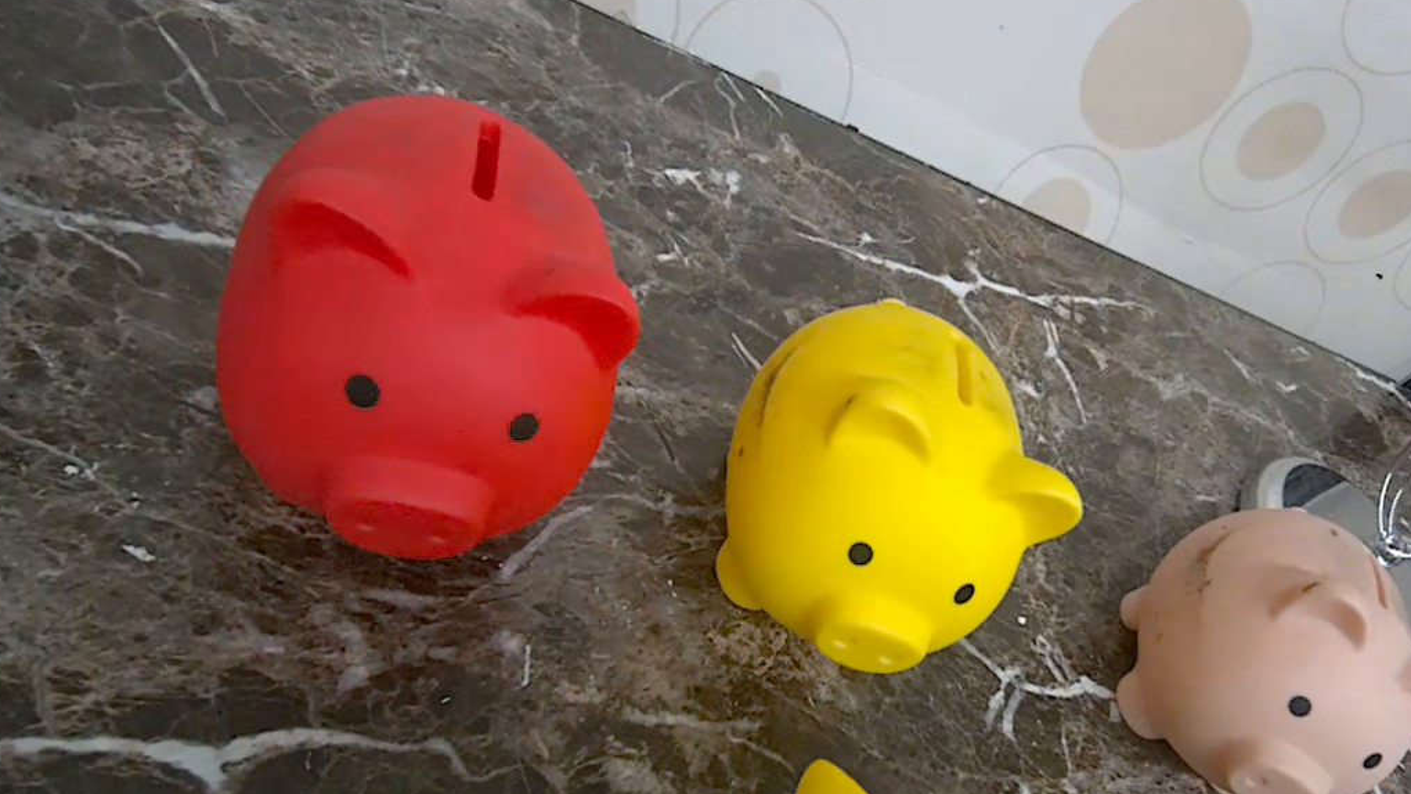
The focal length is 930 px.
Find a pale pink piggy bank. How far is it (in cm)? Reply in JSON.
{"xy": [1288, 689], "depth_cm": 33.9}
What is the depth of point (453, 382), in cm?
21.7
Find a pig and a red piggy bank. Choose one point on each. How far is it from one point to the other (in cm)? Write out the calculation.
Pig: pixel (891, 498), depth ≈ 27.0 cm
Red piggy bank: pixel (430, 309), depth ≈ 21.3 cm
Gap in the image plane ≈ 11.7 cm
Depth gap = 27.0 − 21.3 = 5.7 cm
Distance = √(gap in the image plane² + depth gap²) = √(11.7² + 5.7²) = 13.0 cm
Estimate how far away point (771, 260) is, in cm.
44.3
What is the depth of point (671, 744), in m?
0.293
